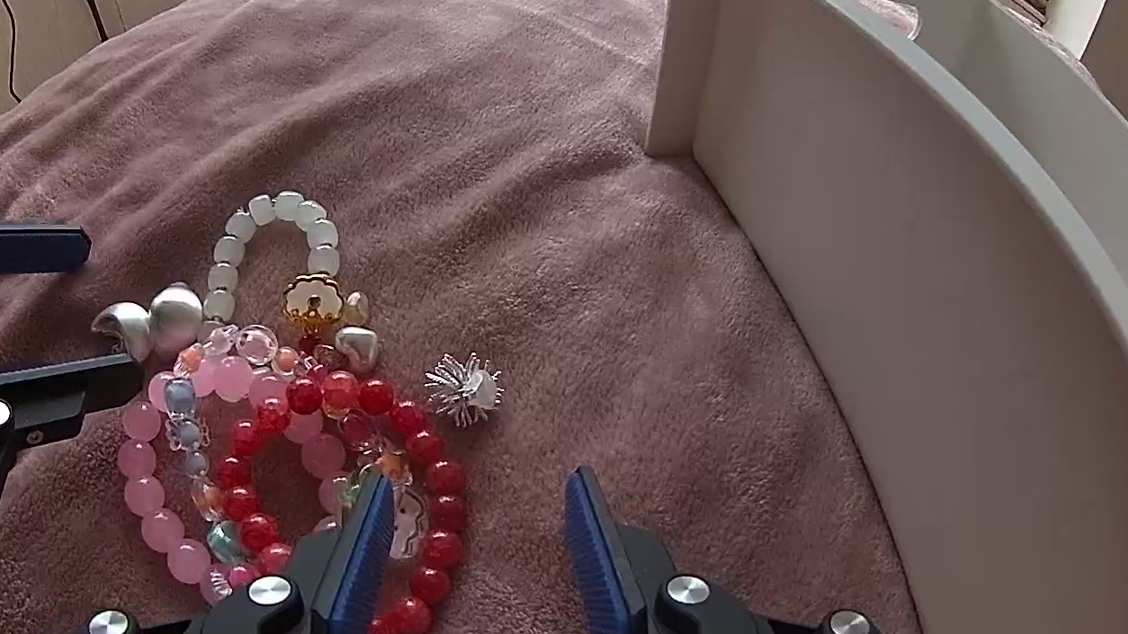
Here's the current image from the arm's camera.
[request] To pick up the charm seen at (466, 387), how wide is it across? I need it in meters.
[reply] 0.019 meters.
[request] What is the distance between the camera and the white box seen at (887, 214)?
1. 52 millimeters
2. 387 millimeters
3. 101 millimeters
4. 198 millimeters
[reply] 3. 101 millimeters
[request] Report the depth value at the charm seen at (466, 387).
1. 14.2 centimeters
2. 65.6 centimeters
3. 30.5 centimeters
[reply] 1. 14.2 centimeters
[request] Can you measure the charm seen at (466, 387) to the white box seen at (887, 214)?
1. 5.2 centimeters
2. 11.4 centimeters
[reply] 2. 11.4 centimeters
